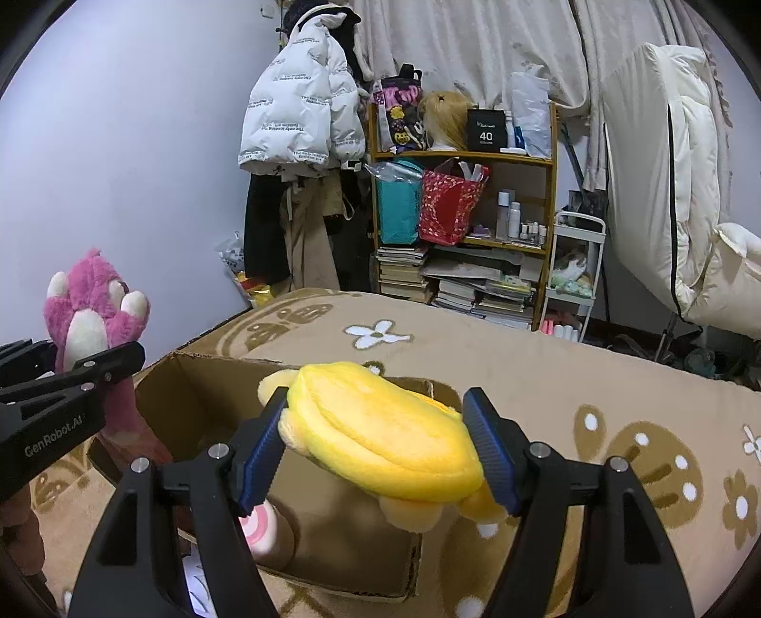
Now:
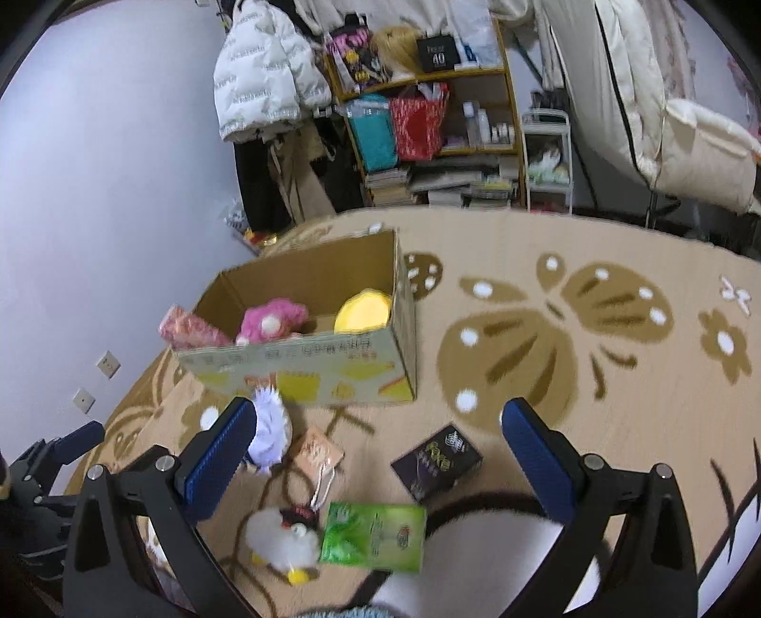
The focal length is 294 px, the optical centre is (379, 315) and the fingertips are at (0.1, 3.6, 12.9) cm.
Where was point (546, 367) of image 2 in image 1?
[571, 565]
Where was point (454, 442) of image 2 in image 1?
out of view
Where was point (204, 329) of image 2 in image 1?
[142, 431]
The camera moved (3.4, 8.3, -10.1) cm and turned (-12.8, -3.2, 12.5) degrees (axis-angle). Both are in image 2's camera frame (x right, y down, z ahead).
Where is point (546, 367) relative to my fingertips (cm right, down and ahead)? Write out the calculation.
Same point in image 1: (571, 565)
Lens distortion: too large to triangulate
Depth by eye ≈ 26.0 cm
Right of the camera ≈ 16.9 cm
Down from the camera ≈ 5.3 cm
From the fingertips = (right, down, depth) − fingertips = (16.9, 5.3, 26.0) − (0.1, 3.6, 12.9) = (16.8, 1.7, 13.1) cm
Between the fingers? no
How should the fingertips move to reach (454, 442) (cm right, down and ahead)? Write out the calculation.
Same point in image 1: out of view, so can't triangulate
Depth by eye ≈ 21.7 cm
Right of the camera ≈ 6.1 cm
Down from the camera ≈ 10.3 cm
From the fingertips = (right, down, depth) − fingertips = (6.1, 10.3, 21.7) − (0.1, 3.6, 12.9) = (6.0, 6.7, 8.8) cm
Between the fingers? no
